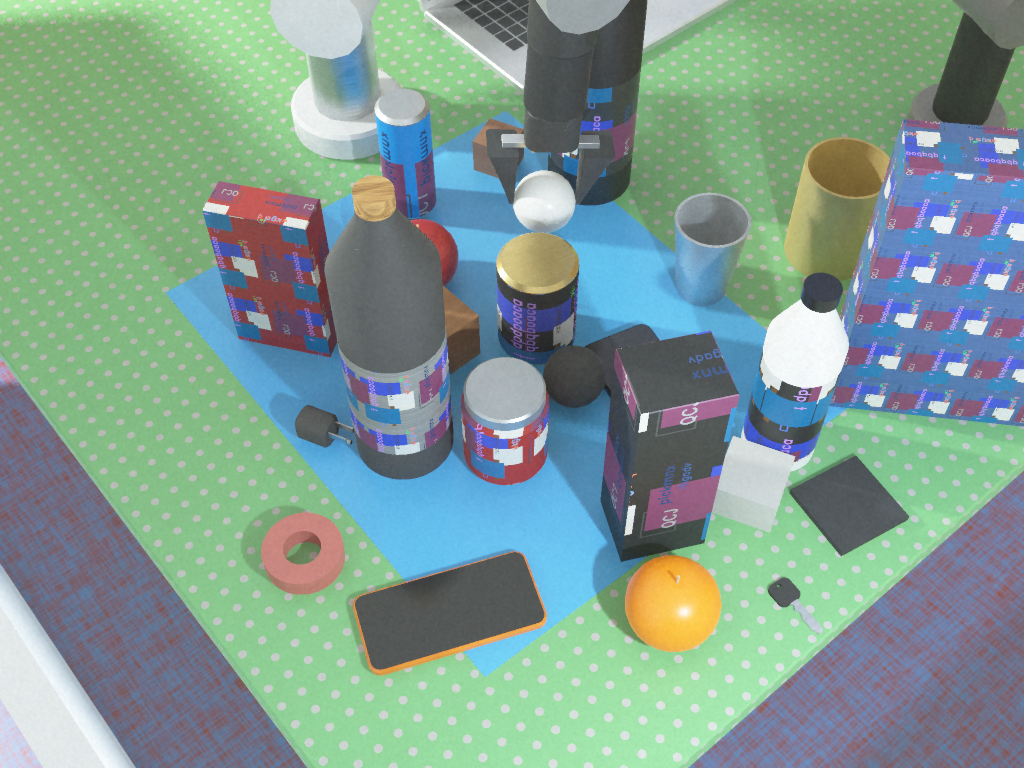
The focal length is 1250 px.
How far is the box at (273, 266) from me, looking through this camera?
The distance between the lens and the box at (273, 266) is 1.097 m.
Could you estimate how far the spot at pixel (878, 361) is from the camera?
From the lens, the spot at pixel (878, 361) is about 1.090 m away.
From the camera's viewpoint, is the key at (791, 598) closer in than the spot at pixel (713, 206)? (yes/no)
yes
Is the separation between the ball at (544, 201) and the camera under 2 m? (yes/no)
yes
